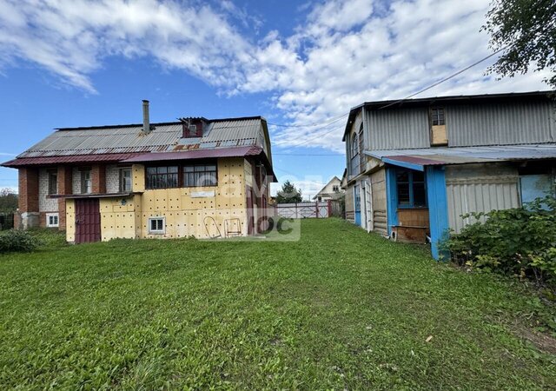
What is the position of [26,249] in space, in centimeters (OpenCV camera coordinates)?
(-863, 186, 876)

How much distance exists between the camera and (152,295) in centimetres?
415

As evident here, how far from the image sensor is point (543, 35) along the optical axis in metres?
7.93

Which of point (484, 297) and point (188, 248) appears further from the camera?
point (188, 248)

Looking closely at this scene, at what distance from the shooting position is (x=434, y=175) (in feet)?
19.6

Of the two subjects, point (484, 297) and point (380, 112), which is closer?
point (484, 297)

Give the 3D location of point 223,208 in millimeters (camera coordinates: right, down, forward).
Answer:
(-2467, 612, 11594)

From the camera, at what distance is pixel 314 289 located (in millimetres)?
4277

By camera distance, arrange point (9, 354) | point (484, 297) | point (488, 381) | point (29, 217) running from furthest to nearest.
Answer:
1. point (29, 217)
2. point (484, 297)
3. point (9, 354)
4. point (488, 381)

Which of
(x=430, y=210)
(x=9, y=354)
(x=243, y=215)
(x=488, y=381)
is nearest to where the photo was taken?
(x=488, y=381)

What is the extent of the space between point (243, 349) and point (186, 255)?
559cm

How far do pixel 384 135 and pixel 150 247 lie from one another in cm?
1098

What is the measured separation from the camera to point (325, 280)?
187 inches

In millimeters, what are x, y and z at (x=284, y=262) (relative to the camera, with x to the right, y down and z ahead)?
(156, 1617, 6129)

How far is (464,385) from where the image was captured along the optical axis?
206cm

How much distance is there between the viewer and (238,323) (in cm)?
308

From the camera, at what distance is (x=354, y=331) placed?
288 cm

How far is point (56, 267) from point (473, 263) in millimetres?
9466

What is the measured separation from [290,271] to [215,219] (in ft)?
22.8

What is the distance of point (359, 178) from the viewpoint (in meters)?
13.7

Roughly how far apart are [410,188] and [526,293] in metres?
6.12

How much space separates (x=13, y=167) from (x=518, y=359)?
21.5 m
